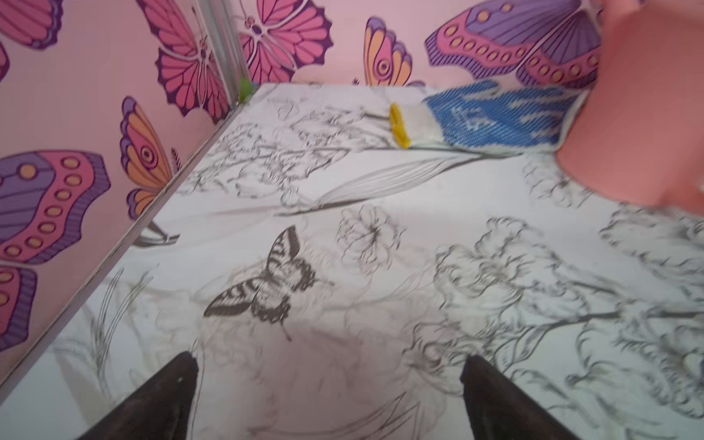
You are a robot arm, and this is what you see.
**Question:** Say the depth of the spot at 157,231. In metres, please. Just the number.
**Answer:** 0.232

**Question:** Say the depth of the spot at 498,285. In metres, please. Just the number.
**Answer:** 0.196

**Question:** Say the depth of the spot at 420,301. In metres, please. Just the number.
**Answer:** 0.189

